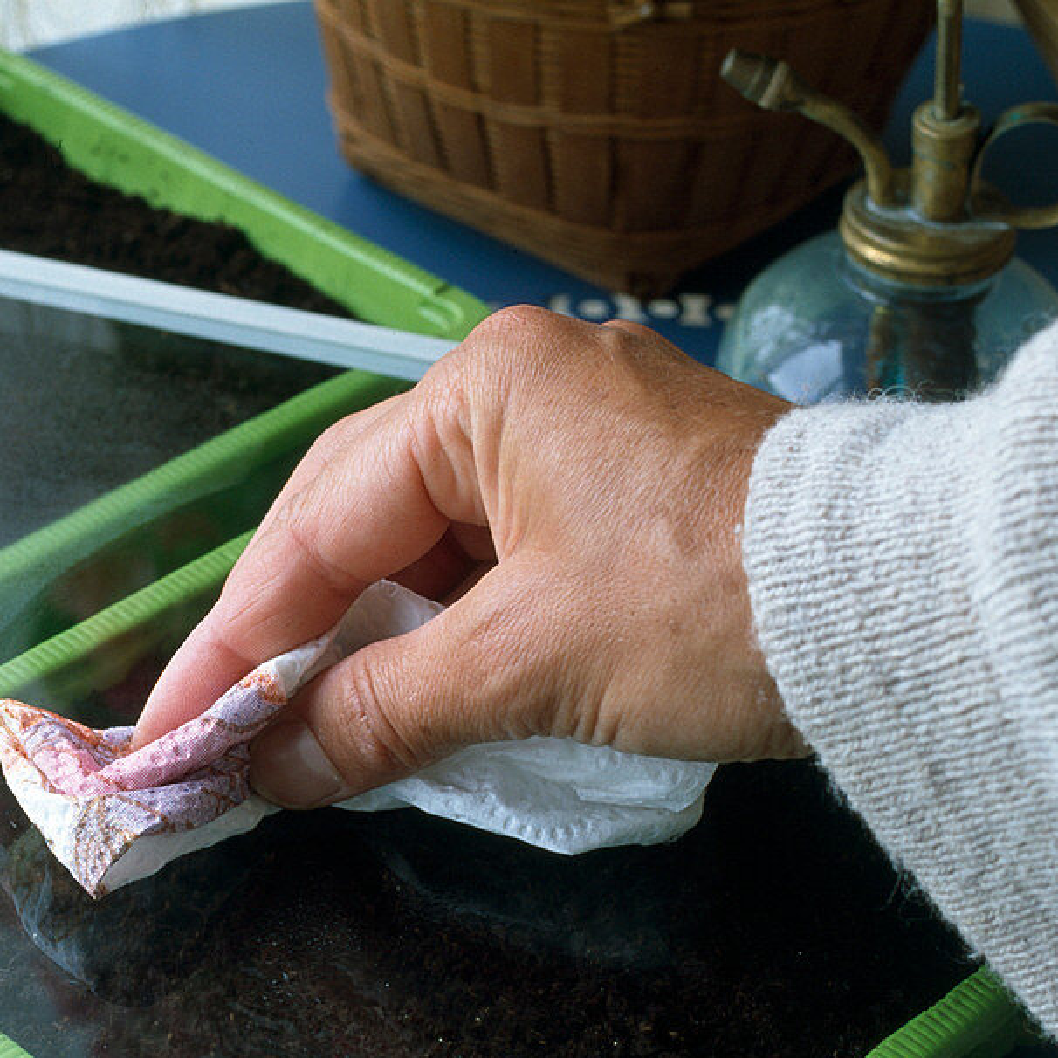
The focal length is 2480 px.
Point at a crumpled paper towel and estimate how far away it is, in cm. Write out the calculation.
Location: (213, 772)
Edges: (7, 772), (709, 772)
Size in the image = 709 - 7 = 702 px
True size: about 14.5 cm
Depth = focal length * true size / size in the image = 2480 * 14.5 / 702 = 51.2 cm
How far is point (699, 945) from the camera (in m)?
0.505
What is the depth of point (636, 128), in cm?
71.2
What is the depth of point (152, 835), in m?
0.504
